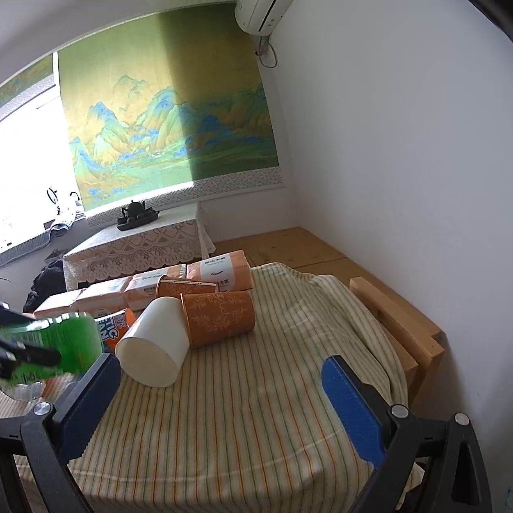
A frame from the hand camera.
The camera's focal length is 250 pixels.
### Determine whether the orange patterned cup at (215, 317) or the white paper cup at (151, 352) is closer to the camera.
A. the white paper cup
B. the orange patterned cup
A

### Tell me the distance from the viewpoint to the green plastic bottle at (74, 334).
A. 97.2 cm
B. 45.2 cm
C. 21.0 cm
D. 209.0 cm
C

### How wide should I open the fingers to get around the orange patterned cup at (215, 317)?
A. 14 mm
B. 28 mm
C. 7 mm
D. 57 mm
D

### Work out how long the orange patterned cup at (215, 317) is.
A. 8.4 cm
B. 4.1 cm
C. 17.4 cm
A

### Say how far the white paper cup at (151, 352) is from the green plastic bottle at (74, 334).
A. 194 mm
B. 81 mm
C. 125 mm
B

